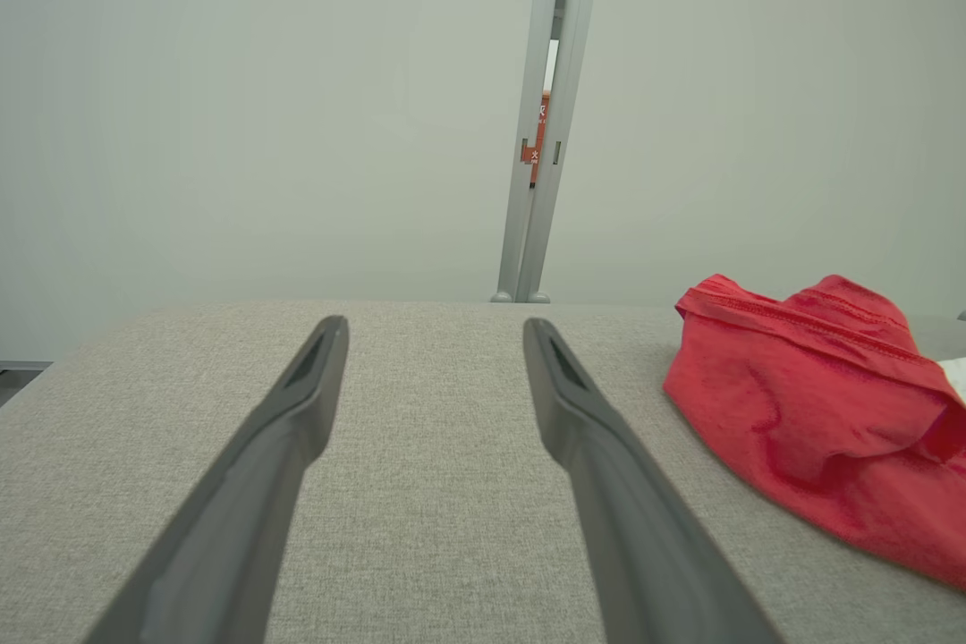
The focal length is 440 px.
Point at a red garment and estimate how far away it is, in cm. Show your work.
Position in the image: (805, 387)
Edges: (800, 516), (906, 325)
Apparent size = √((906 − 800)² + (516 − 325)²) = 218 px
Physical size ≈ 11.6 cm
Distance from the camera = focal length × physical size / apparent size = 440 × 11.6 / 218 = 23.4 cm
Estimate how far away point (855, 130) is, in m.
0.67
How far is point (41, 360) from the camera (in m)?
0.80
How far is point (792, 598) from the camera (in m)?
0.20
